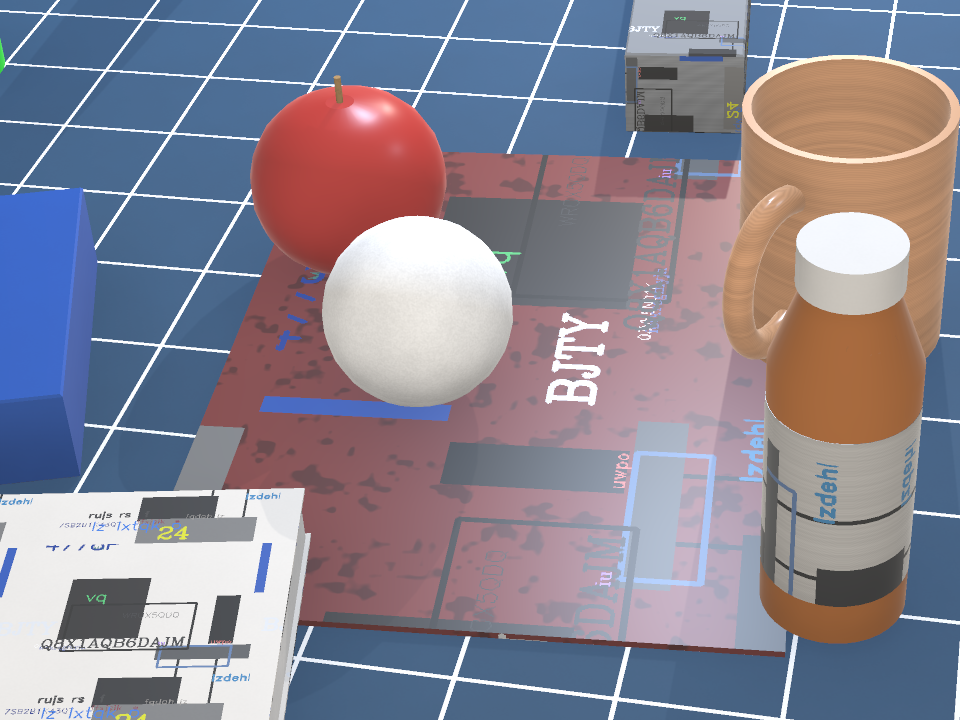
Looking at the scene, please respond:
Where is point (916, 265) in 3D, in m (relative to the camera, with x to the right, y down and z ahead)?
(0.145, -0.031, 0.696)

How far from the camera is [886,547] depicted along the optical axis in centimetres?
60.1

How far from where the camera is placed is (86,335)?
756 millimetres

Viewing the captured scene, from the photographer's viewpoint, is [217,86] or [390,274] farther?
[217,86]

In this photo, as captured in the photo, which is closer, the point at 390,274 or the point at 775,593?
the point at 775,593

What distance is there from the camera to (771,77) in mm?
713

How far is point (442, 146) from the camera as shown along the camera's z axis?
864 mm

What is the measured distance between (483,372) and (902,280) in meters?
0.182

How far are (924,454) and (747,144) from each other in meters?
0.117

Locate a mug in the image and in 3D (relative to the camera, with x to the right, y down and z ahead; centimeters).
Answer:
[816, 186], at (10.8, -5.6, 67.5)

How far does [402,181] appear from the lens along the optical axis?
750 millimetres

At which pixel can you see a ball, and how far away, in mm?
[417,311], 679 mm

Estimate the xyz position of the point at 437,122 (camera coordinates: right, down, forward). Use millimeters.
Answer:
(-18, -100, 880)

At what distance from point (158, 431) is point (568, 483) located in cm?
14.5

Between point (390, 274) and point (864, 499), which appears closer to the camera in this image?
point (864, 499)

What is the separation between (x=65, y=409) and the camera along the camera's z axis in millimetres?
688

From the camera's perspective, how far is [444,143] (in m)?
0.866

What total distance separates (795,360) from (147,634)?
203 mm

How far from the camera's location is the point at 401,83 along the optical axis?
90.8 cm
